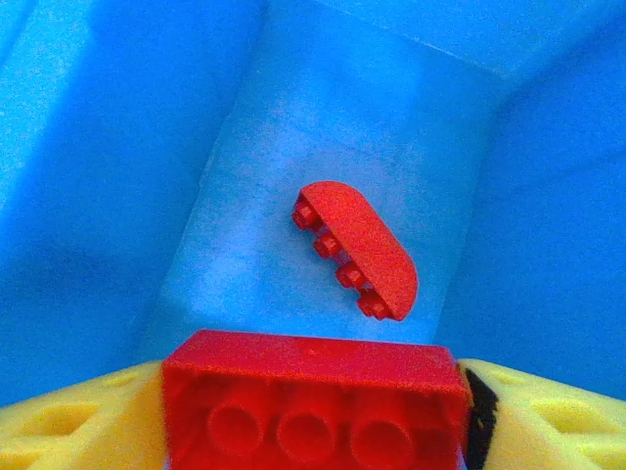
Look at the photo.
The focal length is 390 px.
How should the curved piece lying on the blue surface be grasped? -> Gently, across its narrow sides.
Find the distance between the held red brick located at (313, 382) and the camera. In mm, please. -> Looks like 75 mm.
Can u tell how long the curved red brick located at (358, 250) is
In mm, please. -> Looks like 62 mm.
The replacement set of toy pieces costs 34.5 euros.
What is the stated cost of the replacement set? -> 34.5 euros
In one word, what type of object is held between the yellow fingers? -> Brick
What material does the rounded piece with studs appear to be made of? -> It appears to be made of hard, smooth plastic.
